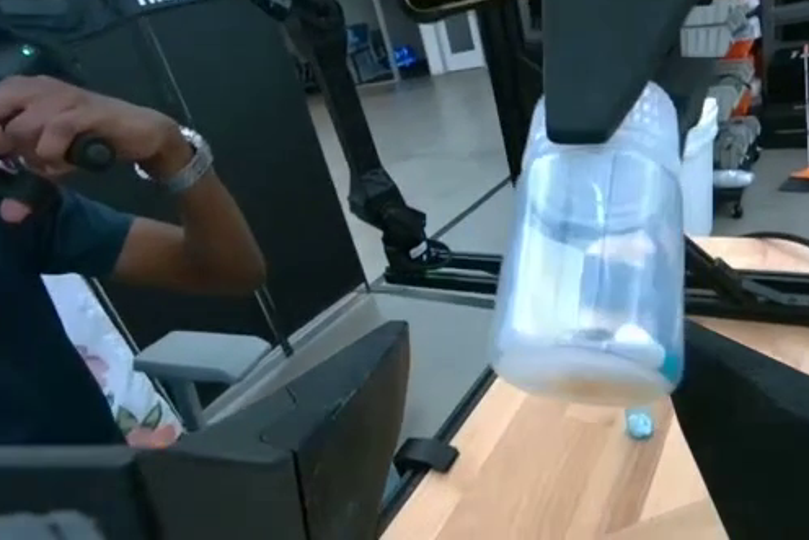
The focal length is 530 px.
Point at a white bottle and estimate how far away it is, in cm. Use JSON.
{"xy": [587, 333], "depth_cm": 8.7}
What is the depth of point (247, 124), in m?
2.053
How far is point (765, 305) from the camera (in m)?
0.529
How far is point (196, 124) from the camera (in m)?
1.894
